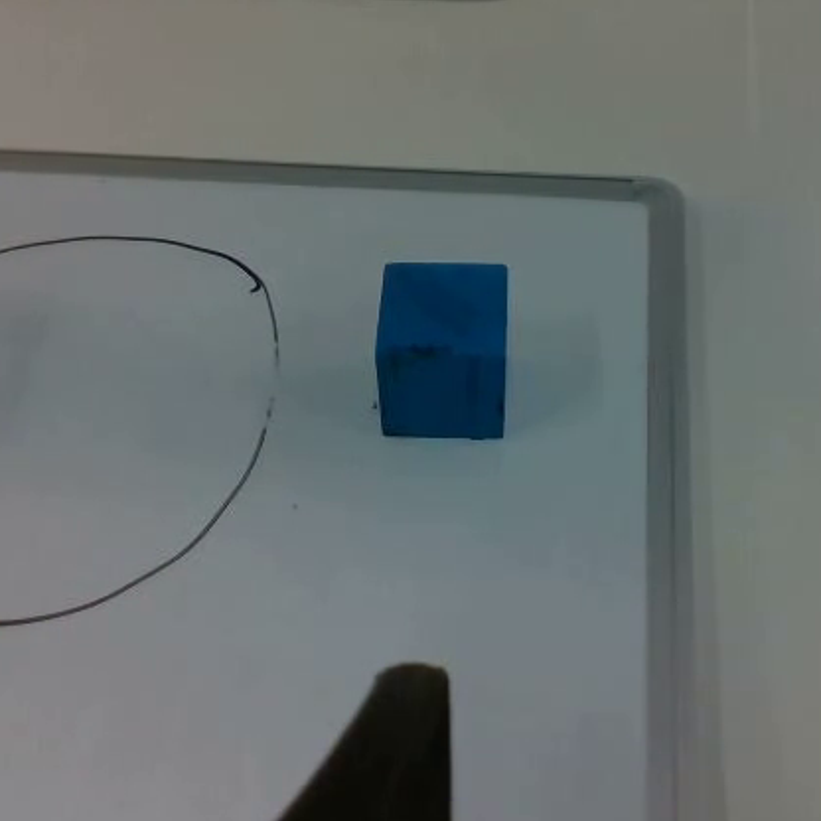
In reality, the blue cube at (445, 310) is 1.9 in wide.
